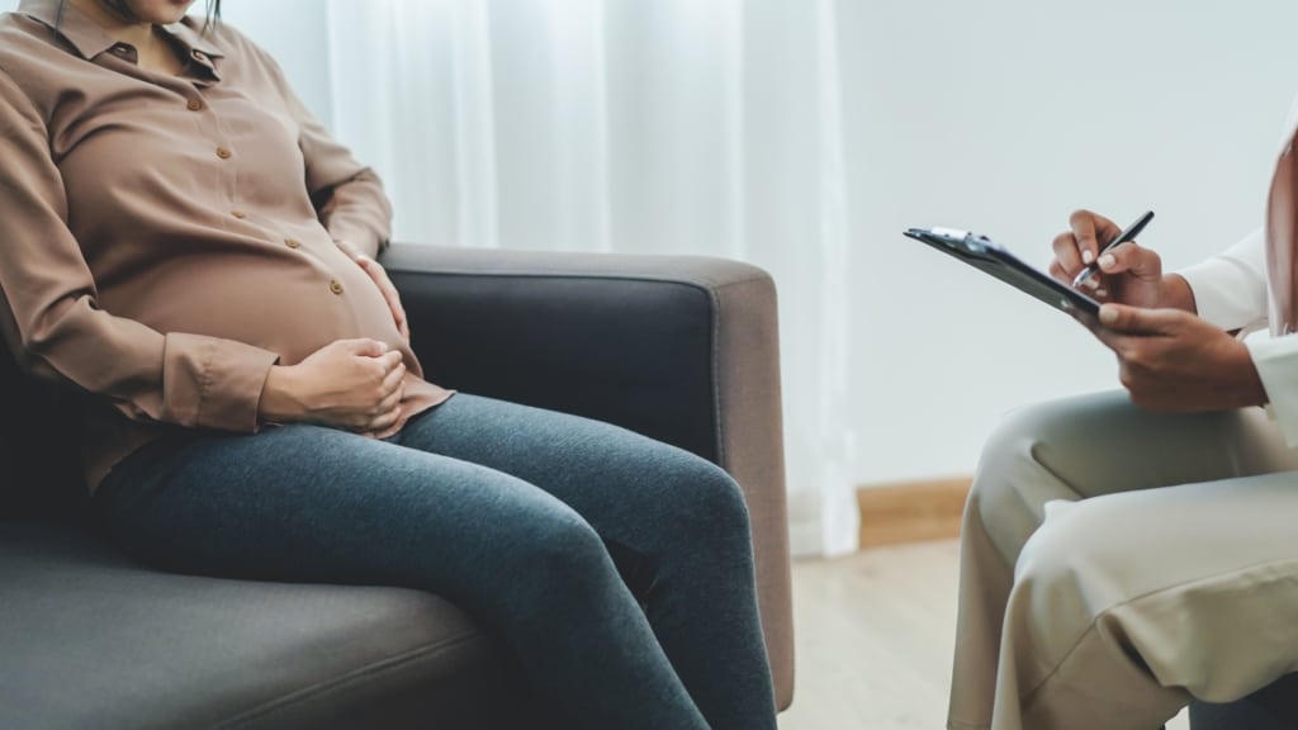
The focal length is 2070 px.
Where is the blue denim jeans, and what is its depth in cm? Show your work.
Location: (489, 544)
Endpoints: (131, 456), (754, 612)
Apparent size = √((754 − 131)² + (612 − 456)²) = 642 px
True size ≈ 71.1 cm
Depth = focal length × true size ÷ apparent size = 2070 × 71.1 ÷ 642 = 229.2 cm
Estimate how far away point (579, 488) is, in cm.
244.0
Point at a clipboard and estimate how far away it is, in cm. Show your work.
Location: (1008, 269)
Endpoints: (906, 230), (1098, 313)
Apparent size = √((1098 − 906)² + (313 − 230)²) = 209 px
True size ≈ 22.0 cm
Depth = focal length × true size ÷ apparent size = 2070 × 22.0 ÷ 209 = 217.9 cm
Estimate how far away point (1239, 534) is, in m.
2.108
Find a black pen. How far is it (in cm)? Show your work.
Location: (1113, 243)
Endpoints: (1073, 284), (1152, 212)
Apparent size = √((1152 − 1073)² + (284 − 212)²) = 107 px
True size ≈ 12.8 cm
Depth = focal length × true size ÷ apparent size = 2070 × 12.8 ÷ 107 = 247.6 cm
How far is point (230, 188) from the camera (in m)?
2.577
